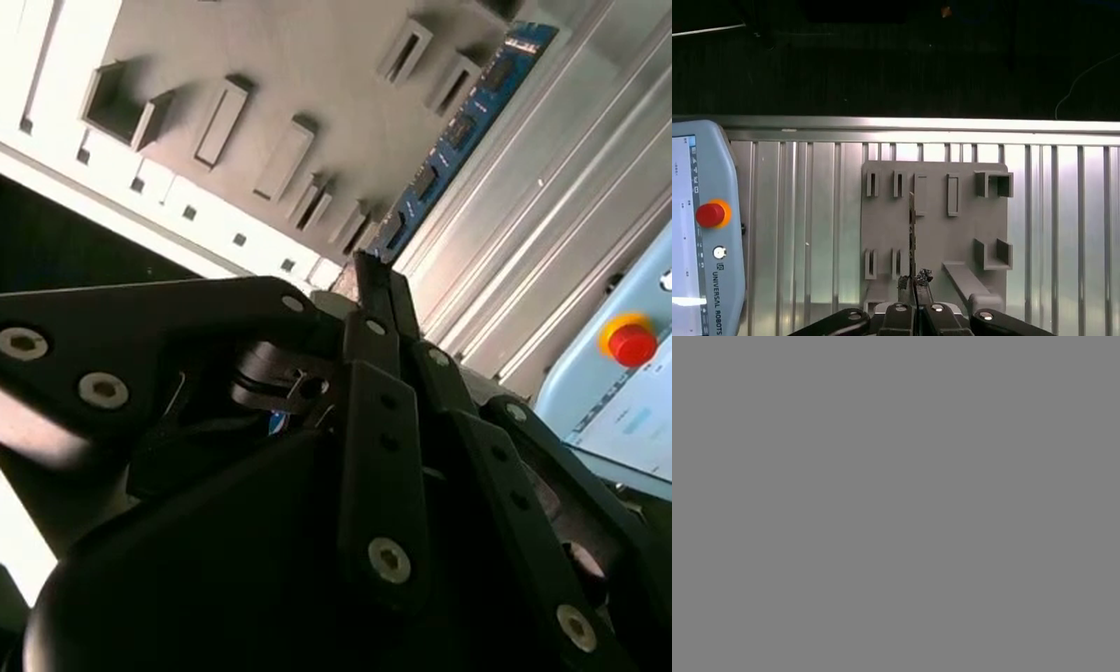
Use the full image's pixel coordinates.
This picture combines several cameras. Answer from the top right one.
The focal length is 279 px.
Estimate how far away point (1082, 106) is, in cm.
123.4
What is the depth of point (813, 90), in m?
1.20
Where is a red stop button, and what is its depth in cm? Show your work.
Position in the image: (711, 213)
Edges: (710, 203), (710, 227)
Size in the image = 227 - 203 = 24 px
Real size: about 2.9 cm
Distance from the camera = focal length * real size / size in the image = 279 * 2.9 / 24 = 33.7 cm
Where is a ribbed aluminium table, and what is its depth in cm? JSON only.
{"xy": [1070, 231], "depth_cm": 40.3}
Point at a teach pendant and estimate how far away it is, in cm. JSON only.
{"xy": [704, 231], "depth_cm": 35.2}
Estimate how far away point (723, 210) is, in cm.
34.5
